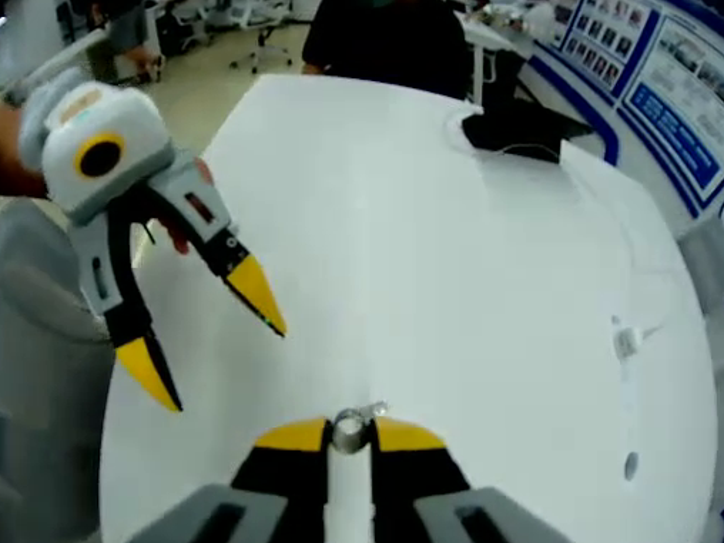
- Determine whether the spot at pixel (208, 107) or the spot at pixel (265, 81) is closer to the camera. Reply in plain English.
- The nearer one is the spot at pixel (265, 81).
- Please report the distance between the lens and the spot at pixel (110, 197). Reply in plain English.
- It's about 12.2 cm away.
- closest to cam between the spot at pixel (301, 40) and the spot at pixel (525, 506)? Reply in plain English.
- It looks like the spot at pixel (525, 506) is nearer.
